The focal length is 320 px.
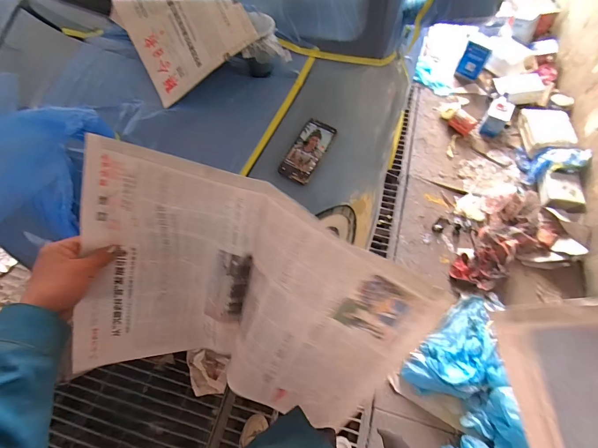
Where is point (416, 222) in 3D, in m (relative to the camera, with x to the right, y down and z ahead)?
(0.630, -0.006, 1.709)

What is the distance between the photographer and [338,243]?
0.397m

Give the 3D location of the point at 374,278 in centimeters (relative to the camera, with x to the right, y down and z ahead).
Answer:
(9.0, 6.6, 38.5)

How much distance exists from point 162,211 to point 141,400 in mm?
1330

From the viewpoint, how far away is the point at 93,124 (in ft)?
2.103

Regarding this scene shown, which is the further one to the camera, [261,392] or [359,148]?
[359,148]

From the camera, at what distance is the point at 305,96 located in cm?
77.5

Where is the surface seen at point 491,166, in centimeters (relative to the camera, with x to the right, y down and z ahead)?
(115.3, -34.7, 191.4)

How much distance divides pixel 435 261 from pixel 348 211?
1047 millimetres

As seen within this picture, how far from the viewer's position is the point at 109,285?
0.501 m

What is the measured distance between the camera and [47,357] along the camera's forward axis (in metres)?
0.399

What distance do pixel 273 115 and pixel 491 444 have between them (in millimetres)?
1394

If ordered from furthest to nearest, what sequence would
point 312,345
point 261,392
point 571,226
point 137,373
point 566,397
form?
1. point 571,226
2. point 137,373
3. point 261,392
4. point 312,345
5. point 566,397

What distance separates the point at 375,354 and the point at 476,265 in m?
1.360

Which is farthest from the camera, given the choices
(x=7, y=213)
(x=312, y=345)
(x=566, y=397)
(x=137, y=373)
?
(x=137, y=373)

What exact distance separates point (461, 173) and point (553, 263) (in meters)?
0.664

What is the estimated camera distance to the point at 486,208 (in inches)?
68.62

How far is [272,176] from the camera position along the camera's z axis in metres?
0.721

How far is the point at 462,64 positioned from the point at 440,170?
910 mm

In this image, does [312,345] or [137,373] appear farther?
[137,373]

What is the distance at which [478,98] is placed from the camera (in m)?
2.205

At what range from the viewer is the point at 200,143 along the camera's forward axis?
2.449 ft

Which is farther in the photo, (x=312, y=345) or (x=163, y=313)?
(x=163, y=313)
